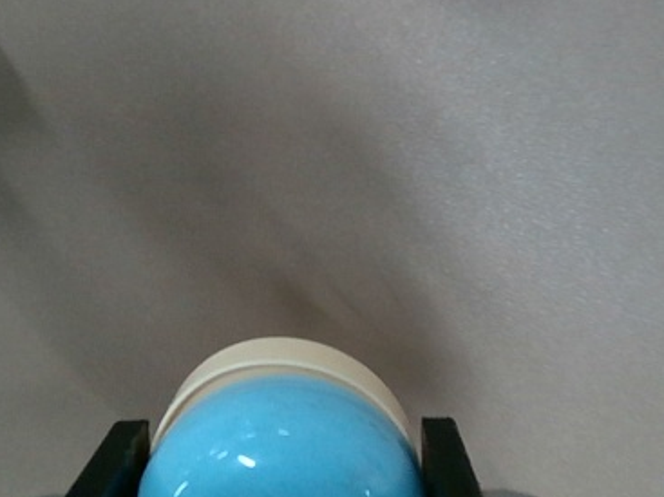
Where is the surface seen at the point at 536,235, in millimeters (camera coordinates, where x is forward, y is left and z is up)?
(179, -52, 3)

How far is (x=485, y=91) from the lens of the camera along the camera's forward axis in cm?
17.2

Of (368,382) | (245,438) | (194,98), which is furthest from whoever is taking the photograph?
(194,98)

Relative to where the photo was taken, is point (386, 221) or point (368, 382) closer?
point (368, 382)

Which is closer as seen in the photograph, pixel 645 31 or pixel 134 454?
pixel 134 454

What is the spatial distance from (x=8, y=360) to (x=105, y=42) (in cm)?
8.8

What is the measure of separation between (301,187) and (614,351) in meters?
0.092

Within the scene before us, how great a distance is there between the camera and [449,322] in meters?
0.183

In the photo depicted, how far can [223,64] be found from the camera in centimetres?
17.2

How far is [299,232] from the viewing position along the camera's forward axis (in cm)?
18.0

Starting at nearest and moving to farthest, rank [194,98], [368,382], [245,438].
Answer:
[245,438] → [368,382] → [194,98]

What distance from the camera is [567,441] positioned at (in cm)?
18.9

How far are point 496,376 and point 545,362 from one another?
1.3 cm

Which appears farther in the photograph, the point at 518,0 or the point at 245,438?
the point at 518,0

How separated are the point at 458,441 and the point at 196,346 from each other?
0.075 metres

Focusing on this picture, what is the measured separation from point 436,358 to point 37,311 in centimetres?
10.5

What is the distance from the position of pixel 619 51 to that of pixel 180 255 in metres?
0.122

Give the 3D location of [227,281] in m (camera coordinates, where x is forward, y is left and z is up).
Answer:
(0.182, 0.027, -0.008)

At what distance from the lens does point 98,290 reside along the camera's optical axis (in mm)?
183

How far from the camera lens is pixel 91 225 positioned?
0.180 metres

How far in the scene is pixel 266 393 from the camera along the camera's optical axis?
138 millimetres

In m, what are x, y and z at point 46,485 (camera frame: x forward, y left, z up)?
(0.193, 0.077, -0.064)

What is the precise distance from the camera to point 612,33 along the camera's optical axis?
0.169 metres
